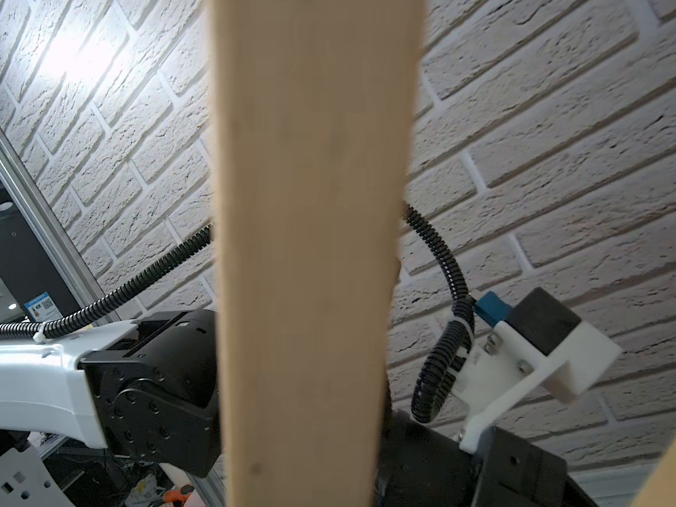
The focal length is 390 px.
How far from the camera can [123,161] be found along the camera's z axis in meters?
0.569

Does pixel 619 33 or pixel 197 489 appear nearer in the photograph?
pixel 619 33

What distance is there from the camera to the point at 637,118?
0.388 meters

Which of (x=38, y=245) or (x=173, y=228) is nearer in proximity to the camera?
(x=173, y=228)

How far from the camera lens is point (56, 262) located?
666 mm

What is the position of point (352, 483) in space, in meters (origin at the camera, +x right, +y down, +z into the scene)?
(0.002, 0.030, 0.055)

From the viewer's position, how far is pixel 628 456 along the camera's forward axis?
0.479m

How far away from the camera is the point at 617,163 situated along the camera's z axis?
0.401 meters

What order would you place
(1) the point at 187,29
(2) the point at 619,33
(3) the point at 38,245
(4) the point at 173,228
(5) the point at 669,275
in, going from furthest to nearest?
(3) the point at 38,245 > (4) the point at 173,228 > (1) the point at 187,29 > (5) the point at 669,275 > (2) the point at 619,33

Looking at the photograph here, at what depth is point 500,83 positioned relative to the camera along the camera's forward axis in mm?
407

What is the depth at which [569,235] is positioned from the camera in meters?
0.428

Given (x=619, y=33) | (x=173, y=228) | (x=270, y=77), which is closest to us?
(x=270, y=77)

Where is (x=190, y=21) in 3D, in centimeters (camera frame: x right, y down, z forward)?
(-18.4, -26.5, 46.8)

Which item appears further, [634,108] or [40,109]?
[40,109]

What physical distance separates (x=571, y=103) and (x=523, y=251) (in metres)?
0.139

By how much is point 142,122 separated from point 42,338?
1.235 ft

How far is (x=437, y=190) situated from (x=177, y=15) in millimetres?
373

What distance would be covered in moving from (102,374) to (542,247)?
425 mm

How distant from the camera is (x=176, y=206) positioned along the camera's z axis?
1.843 feet

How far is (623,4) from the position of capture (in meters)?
0.369

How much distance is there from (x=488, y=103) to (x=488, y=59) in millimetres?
38

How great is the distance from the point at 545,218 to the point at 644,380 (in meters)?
0.200

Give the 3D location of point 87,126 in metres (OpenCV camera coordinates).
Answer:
(-0.395, -0.185, 0.572)
